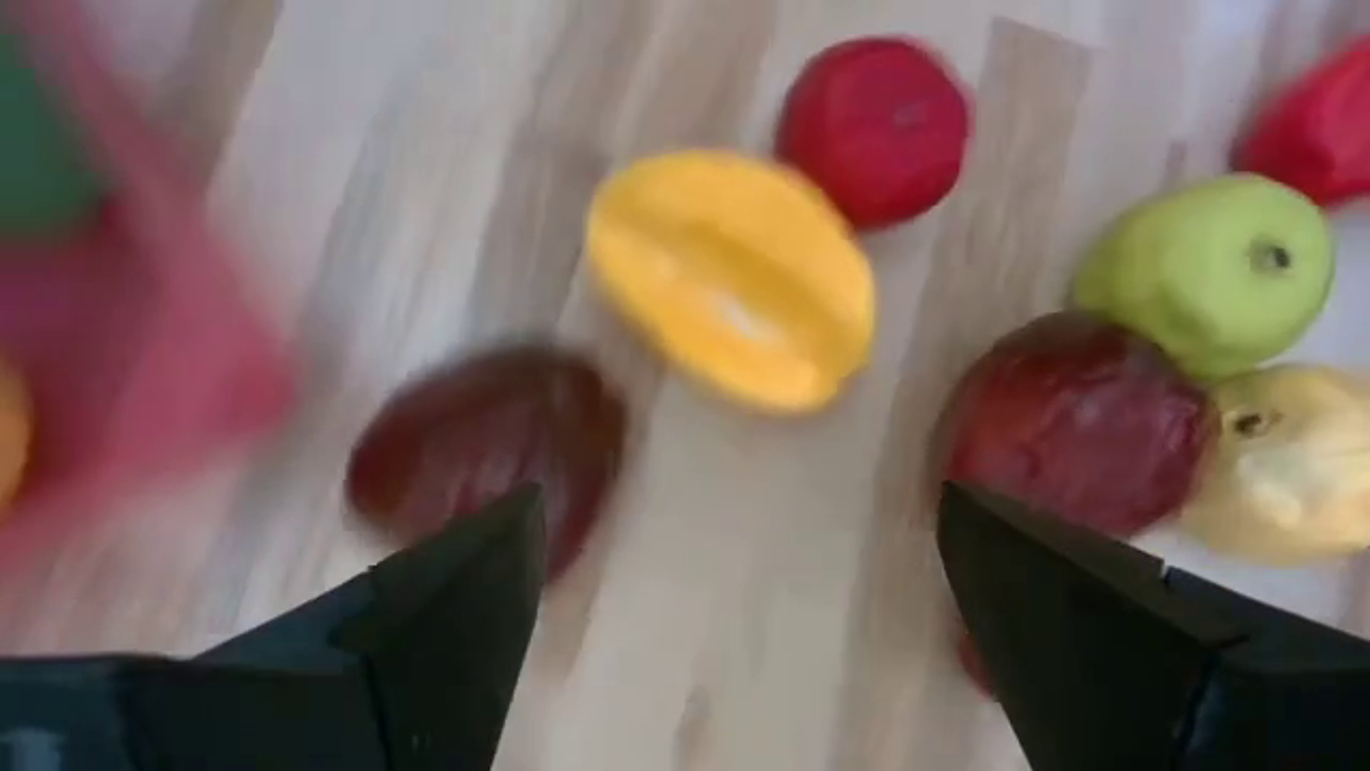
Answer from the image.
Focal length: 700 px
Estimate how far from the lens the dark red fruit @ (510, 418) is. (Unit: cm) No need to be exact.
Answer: 19 centimeters.
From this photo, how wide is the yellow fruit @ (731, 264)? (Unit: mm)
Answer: 96 millimeters.
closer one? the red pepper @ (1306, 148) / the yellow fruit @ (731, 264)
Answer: The yellow fruit.
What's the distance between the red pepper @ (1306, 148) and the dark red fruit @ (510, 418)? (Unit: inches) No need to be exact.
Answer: 12 inches.
